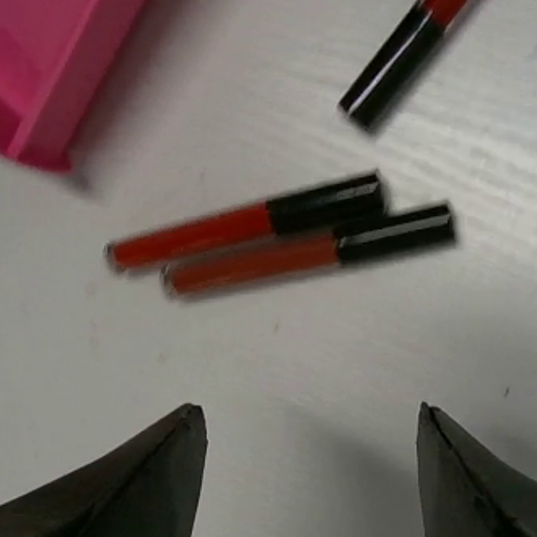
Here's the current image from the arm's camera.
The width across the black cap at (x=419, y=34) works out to 1.4 cm.
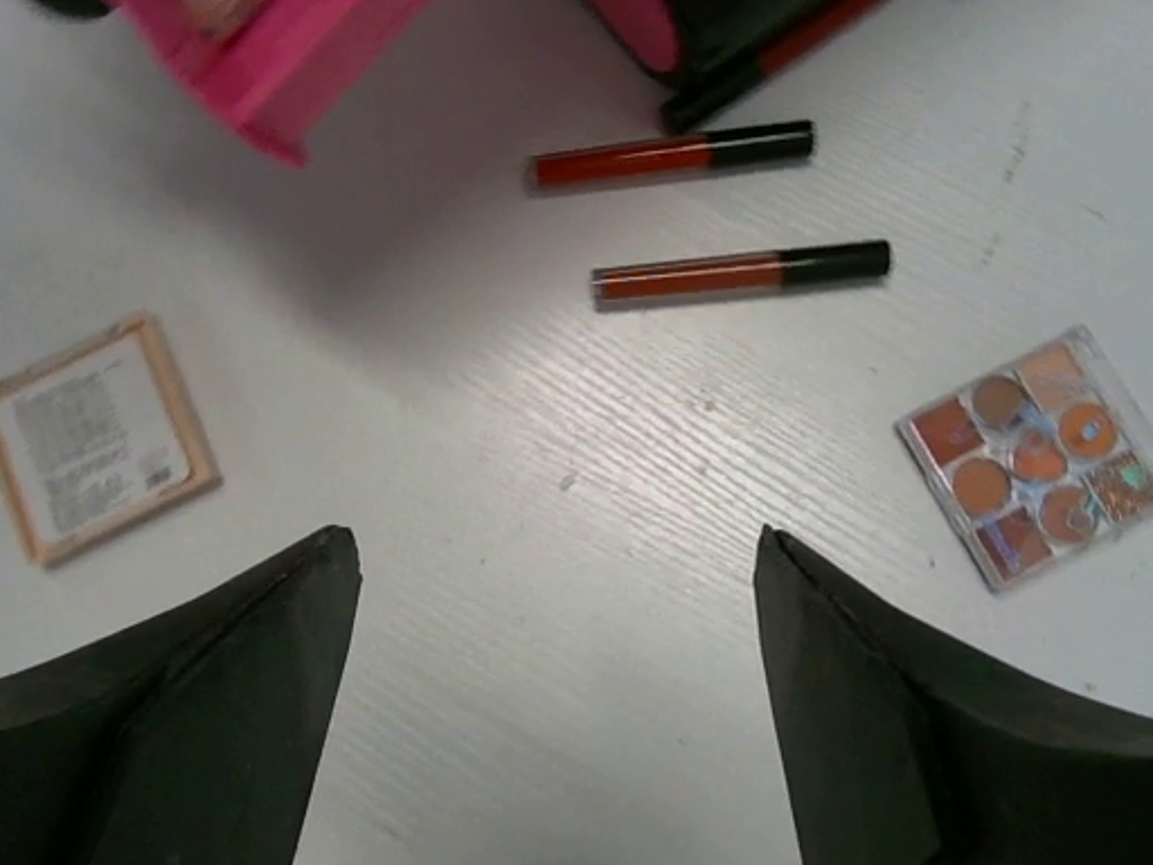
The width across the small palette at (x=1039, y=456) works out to 7.5 cm.
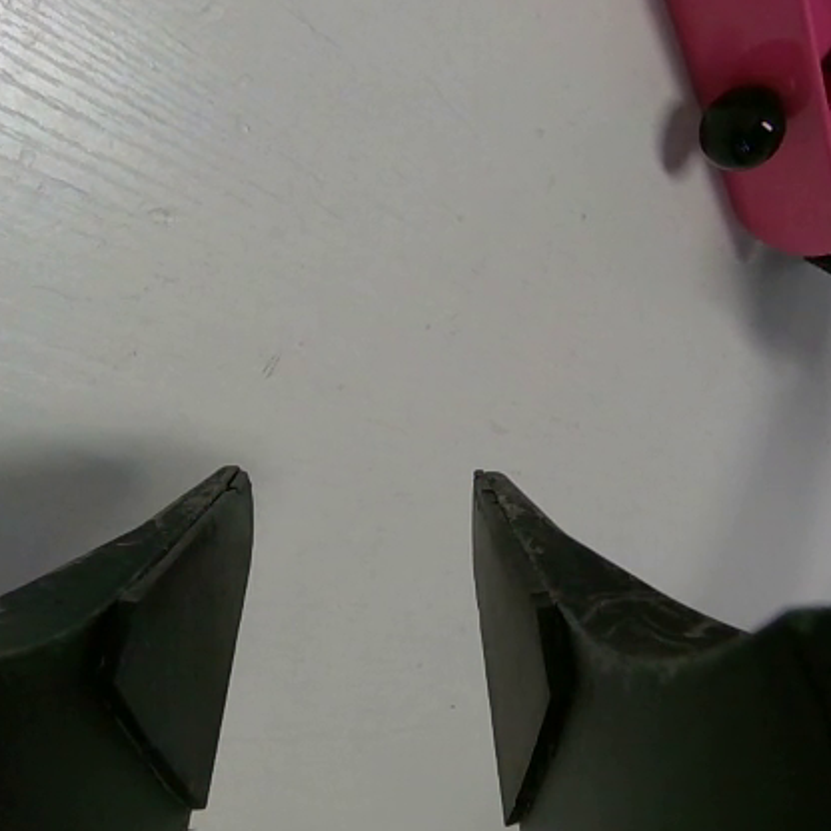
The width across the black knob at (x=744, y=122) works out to 2.9 cm.
